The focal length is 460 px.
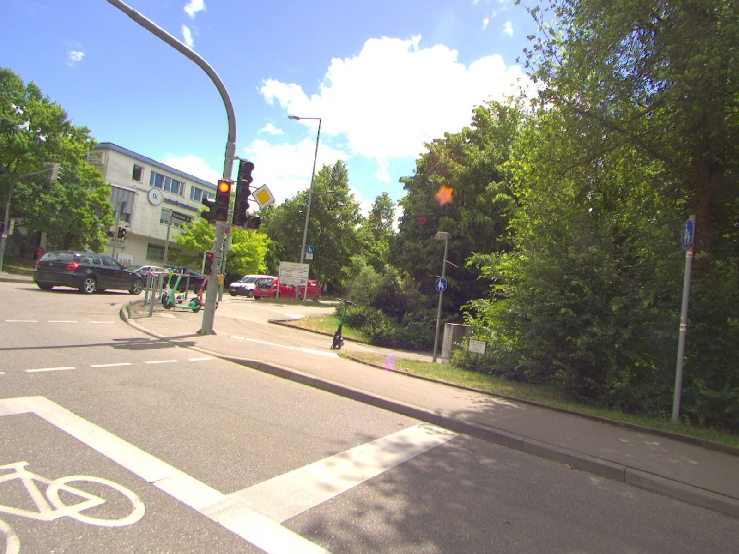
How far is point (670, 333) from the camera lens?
22.3 feet

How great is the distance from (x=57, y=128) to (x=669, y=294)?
36.2 metres

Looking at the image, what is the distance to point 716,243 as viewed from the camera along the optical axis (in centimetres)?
871

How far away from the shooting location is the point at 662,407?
7241 mm

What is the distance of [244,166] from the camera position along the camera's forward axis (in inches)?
382

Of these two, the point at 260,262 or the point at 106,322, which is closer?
the point at 106,322

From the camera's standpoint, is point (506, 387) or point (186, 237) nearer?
point (506, 387)

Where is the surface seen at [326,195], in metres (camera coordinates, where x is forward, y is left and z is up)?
(26.60, 2.44, 4.47)

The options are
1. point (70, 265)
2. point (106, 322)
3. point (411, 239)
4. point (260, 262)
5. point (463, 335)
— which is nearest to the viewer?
point (106, 322)

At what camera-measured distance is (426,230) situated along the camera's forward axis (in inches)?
934

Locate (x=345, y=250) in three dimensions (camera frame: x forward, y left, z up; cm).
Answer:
(2740, 139, 150)

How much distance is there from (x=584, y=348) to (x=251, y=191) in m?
7.37

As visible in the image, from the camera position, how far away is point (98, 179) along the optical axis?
36.0 meters

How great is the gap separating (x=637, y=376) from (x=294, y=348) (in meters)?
6.87

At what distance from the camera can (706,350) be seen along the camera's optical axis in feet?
22.4

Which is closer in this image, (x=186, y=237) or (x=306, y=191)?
(x=306, y=191)

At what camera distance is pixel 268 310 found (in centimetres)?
1936

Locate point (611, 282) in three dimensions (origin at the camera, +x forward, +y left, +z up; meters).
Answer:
(7.36, -4.04, -0.09)

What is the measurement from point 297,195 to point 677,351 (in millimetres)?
23494

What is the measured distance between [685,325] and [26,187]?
1331 inches

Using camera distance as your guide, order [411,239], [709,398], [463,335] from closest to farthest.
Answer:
[709,398]
[463,335]
[411,239]

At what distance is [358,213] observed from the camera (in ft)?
88.8

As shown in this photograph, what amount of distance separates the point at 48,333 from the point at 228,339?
2.93 m
